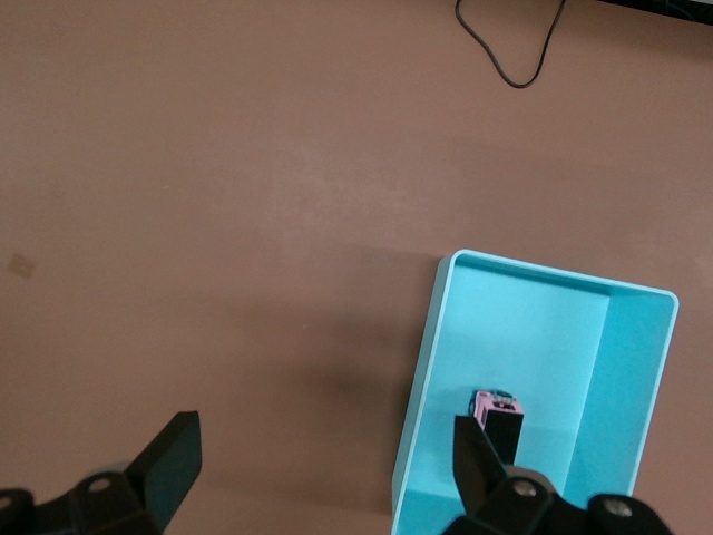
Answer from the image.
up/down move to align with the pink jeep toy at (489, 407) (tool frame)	Down: 13.6 cm
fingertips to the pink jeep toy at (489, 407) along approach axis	31.3 cm
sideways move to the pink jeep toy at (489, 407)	Right: 16.3 cm
